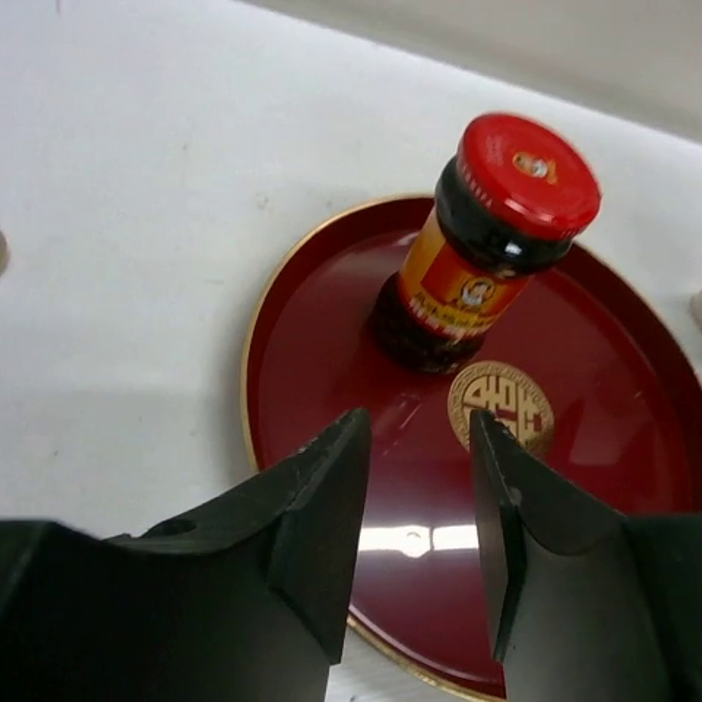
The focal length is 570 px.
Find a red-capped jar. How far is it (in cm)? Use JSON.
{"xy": [519, 193], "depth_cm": 22.2}
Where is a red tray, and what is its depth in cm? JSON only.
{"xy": [581, 344], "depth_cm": 39.3}
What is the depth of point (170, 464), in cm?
25.5
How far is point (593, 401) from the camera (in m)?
0.37
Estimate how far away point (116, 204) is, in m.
0.31
